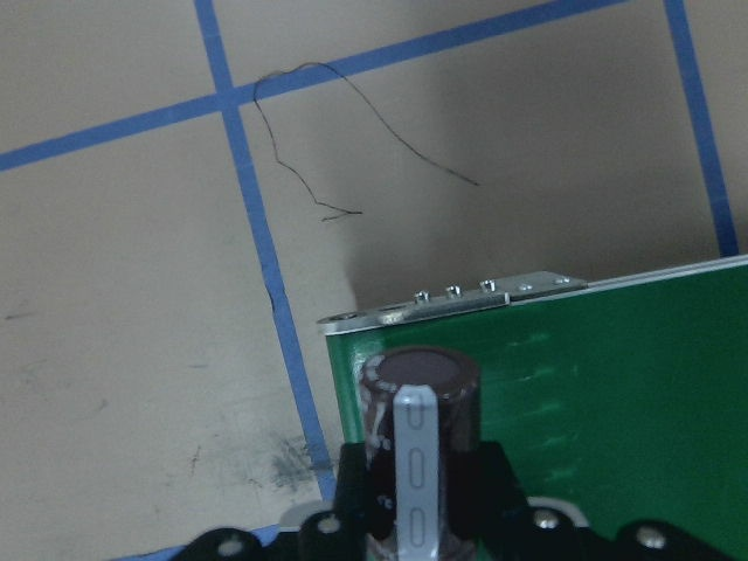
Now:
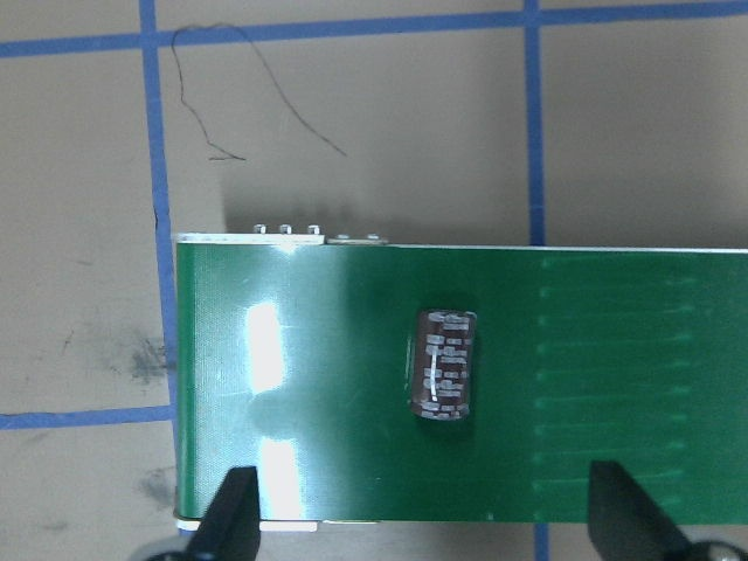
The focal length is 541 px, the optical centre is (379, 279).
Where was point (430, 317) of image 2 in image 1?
moved
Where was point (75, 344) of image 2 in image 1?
[204, 460]
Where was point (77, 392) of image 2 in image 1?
[216, 515]
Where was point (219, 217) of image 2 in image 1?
[343, 286]
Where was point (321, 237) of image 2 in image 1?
[504, 295]
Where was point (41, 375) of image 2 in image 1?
[172, 503]
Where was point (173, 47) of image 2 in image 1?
[256, 101]
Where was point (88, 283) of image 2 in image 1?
[207, 389]
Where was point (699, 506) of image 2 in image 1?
out of view
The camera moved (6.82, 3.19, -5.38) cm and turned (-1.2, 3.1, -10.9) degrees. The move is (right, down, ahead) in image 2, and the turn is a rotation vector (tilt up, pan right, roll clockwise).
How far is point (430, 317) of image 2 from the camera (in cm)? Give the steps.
Same point in image 1: it moved, so can't triangulate
Estimated depth ≈ 28.3 cm
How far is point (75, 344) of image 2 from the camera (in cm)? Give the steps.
Same point in image 1: (204, 460)
Lens distortion: small
Corrected for the turn = (204, 460) rotated by (1.2, -3.1, 10.9) degrees = (142, 412)
Parallax in y = 412 - 344 = 68 px
Pixels from centre = 412 - 279 = 133 px
Depth = (focal length · move down - pixels from centre · move ahead) / parallax = (541 · 3.19 - 133 · (-5.38)) / 68 = (1725.79 - (-715.54)) / 68 = 2441.33 / 68 = 35.9 cm
